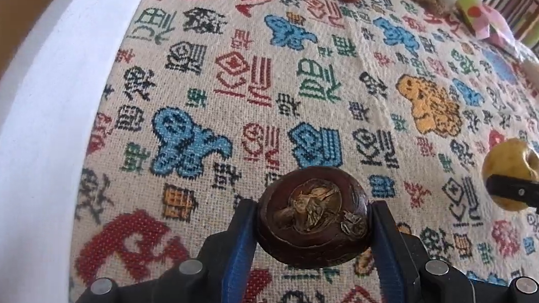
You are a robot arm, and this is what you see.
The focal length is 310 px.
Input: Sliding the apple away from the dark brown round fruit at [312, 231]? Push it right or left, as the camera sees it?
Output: right
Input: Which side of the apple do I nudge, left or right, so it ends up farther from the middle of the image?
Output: left
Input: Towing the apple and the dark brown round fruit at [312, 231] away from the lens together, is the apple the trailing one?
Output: no
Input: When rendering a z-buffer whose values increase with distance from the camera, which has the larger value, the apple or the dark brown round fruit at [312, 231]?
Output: the apple
